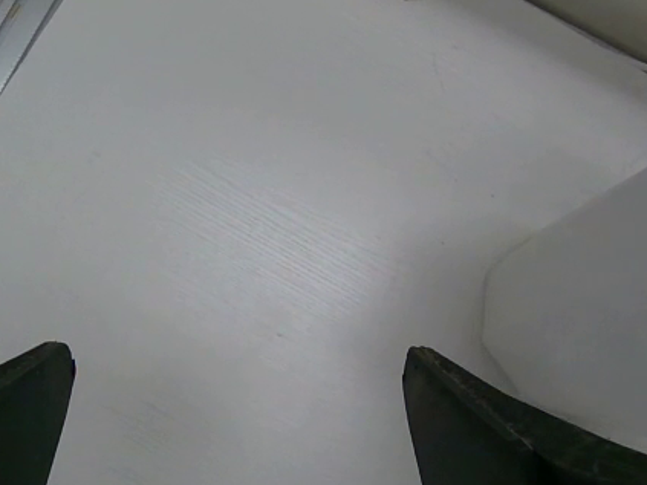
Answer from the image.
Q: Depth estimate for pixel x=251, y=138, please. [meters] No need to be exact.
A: 0.53
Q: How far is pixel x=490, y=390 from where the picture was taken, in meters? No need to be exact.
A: 0.11
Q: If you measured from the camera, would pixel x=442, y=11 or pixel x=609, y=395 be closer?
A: pixel x=609, y=395
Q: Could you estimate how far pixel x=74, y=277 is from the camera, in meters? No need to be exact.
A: 0.47
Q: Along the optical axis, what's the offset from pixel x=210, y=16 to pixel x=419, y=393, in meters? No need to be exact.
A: -0.41
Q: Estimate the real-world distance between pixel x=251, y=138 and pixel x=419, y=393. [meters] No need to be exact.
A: 0.42
